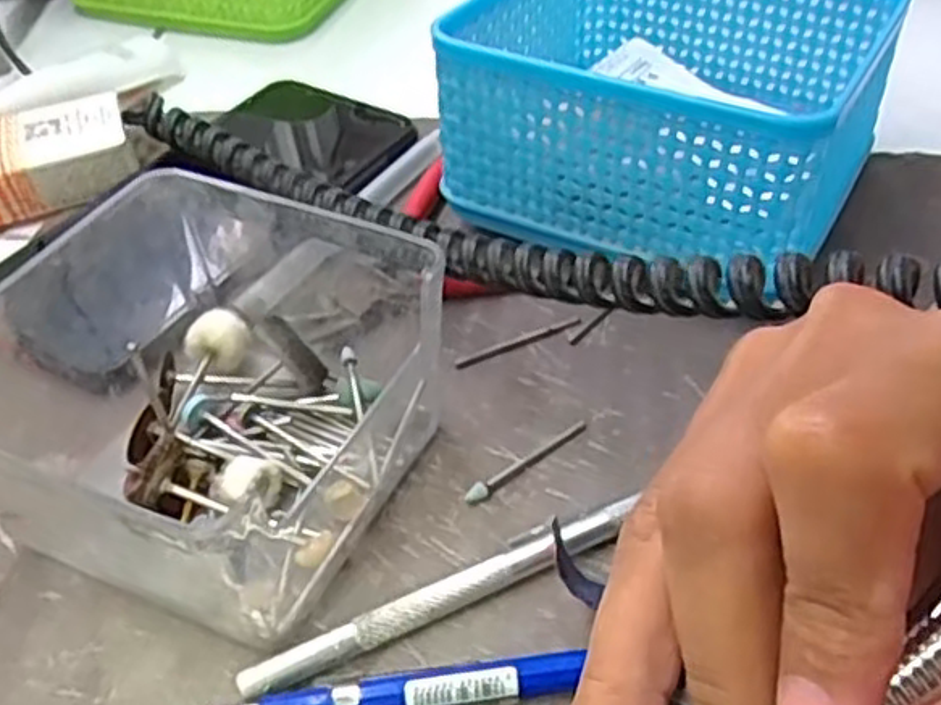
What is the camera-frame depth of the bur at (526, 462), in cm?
27.0
